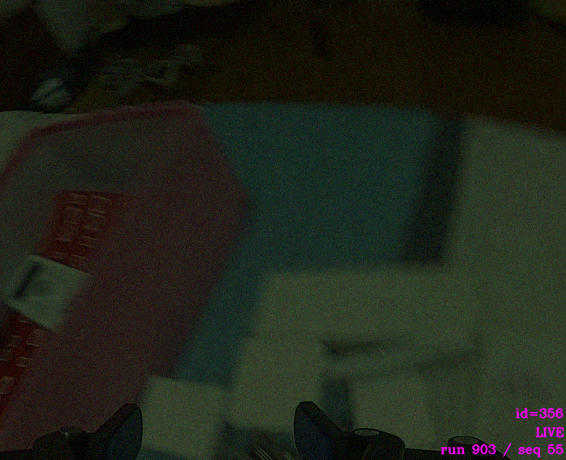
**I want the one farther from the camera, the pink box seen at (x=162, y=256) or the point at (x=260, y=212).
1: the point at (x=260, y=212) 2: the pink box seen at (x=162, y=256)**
1: the point at (x=260, y=212)

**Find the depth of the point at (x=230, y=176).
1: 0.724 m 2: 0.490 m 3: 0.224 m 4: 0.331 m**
4: 0.331 m

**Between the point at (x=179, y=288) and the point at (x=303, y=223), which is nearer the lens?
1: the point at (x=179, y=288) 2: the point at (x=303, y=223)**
1: the point at (x=179, y=288)

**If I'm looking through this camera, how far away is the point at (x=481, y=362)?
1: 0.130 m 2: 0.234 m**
2: 0.234 m

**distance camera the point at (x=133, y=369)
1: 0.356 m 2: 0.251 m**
2: 0.251 m

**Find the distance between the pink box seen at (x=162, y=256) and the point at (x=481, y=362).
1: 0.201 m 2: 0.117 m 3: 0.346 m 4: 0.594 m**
1: 0.201 m

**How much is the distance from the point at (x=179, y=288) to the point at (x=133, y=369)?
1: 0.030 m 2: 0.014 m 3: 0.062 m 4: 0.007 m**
3: 0.062 m

